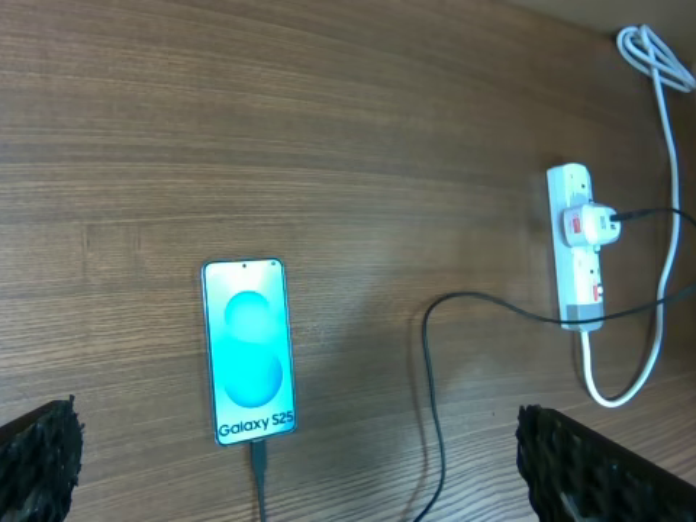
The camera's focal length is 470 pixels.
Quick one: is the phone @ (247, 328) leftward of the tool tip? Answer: Yes
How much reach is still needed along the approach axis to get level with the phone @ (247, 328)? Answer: It's 25.0 cm.
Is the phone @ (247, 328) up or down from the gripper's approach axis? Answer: The gripper should go down.
